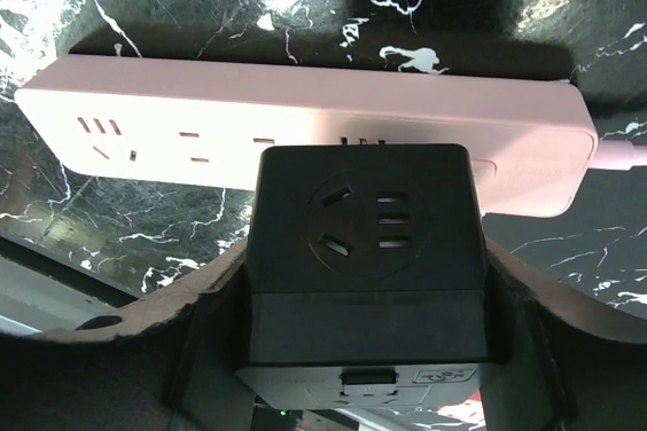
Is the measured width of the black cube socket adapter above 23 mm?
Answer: Yes
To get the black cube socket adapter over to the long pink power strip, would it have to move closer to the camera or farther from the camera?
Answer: Farther
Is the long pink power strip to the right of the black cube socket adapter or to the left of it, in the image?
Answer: Left
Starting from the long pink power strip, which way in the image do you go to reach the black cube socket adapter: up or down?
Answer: Down
